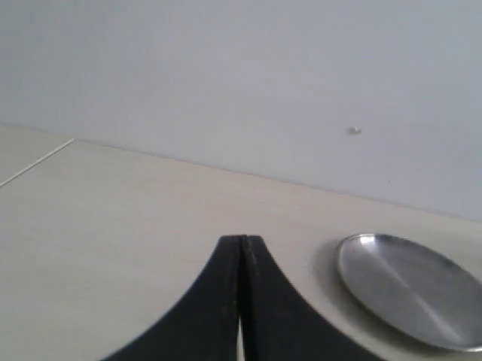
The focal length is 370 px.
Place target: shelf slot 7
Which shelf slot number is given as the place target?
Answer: Slot 7.
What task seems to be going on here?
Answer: The gripper may be about to move something to or from the round metal item, but the task isn't clear from this photo.
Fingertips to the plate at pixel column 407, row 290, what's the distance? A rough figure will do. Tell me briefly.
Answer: Roughly 43 centimeters.
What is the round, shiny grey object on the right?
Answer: A metal plate or shallow dish.
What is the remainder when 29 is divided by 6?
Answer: The remainder is 5, because 6 times 4 is 24 and 29 minus 24 is 5.
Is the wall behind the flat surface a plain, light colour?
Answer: Yes, the wall is plain and light in colour.
